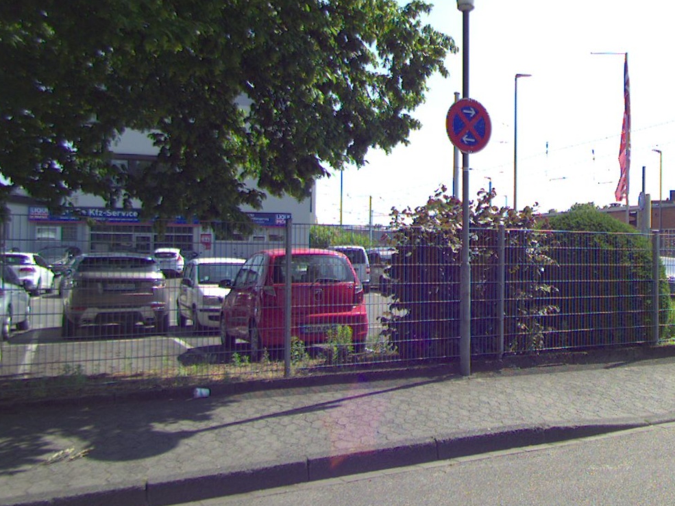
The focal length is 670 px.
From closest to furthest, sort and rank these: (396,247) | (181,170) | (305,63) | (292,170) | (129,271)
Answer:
(305,63) < (181,170) < (292,170) < (396,247) < (129,271)

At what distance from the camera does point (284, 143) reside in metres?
7.32

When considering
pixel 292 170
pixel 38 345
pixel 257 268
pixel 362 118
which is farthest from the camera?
pixel 38 345

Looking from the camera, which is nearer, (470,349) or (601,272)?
(470,349)

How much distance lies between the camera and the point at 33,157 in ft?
24.0

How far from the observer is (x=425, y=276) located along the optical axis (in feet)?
27.1

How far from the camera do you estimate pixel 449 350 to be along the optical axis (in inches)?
310

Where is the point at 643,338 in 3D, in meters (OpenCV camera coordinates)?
(4.07, 1.11, 8.48)

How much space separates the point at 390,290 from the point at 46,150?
13.7ft

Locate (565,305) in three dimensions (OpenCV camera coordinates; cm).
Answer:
(306, 68, 875)

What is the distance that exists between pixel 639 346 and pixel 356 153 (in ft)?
14.7

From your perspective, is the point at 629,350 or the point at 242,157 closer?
the point at 629,350

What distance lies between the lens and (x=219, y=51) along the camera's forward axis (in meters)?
6.08

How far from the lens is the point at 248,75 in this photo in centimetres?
769

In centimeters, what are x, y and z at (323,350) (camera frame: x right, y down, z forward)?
(-14, 114, 844)

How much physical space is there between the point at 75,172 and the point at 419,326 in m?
3.97

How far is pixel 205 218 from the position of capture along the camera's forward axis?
8.20 metres

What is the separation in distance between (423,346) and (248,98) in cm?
363

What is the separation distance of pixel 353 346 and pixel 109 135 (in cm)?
442

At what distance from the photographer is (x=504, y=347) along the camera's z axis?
26.5ft

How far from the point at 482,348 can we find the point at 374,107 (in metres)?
3.24

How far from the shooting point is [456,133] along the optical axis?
7362 mm

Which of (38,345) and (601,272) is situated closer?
(601,272)
